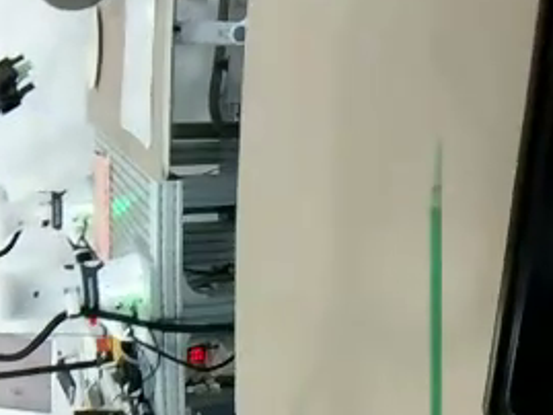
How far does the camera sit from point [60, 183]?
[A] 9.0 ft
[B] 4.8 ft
A
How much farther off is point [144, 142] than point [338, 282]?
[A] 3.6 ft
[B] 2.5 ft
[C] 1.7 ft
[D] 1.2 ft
A
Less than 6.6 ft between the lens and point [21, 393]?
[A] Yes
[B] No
B
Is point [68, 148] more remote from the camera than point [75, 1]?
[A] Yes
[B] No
A
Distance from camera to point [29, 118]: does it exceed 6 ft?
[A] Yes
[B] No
A
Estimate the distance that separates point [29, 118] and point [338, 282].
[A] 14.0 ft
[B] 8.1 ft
B
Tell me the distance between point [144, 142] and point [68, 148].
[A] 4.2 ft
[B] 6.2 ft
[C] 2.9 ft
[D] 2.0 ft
A
